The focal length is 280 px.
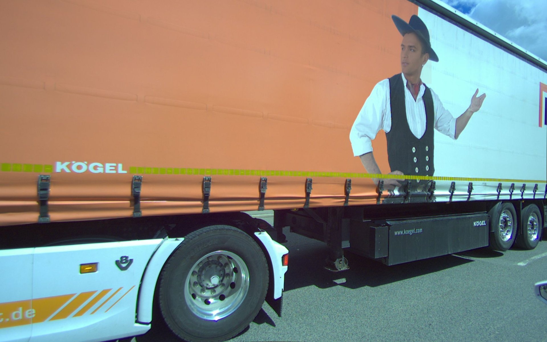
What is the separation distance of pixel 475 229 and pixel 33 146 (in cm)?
622

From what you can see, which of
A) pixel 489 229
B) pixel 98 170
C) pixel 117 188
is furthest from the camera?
pixel 489 229

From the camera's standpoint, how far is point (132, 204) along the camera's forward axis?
2.14 meters

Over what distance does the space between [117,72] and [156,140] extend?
53 centimetres

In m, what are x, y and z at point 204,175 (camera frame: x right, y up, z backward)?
(-0.61, -0.02, -2.40)

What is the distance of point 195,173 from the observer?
7.50ft

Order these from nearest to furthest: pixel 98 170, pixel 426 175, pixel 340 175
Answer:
pixel 98 170, pixel 340 175, pixel 426 175

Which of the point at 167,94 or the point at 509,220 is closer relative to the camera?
the point at 167,94

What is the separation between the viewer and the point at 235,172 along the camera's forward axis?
2967mm

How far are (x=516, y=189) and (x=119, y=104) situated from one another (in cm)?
707

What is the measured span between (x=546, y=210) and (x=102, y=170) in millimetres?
9072

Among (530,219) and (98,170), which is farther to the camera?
(530,219)

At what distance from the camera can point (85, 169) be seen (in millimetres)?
2322

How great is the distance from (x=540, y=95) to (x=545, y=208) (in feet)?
8.55

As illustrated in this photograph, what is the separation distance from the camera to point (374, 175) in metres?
3.54

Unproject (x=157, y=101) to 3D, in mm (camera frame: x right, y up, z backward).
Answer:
(-930, 544, -2213)

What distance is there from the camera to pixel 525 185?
5.82 metres

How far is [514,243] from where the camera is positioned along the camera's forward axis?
20.6 feet

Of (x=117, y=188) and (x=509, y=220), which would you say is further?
(x=509, y=220)

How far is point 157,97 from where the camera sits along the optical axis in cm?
220

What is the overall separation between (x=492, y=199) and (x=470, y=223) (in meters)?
1.15

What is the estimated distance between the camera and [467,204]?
555 cm

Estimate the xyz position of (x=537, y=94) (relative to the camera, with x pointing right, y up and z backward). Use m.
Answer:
(5.68, 1.63, -6.08)
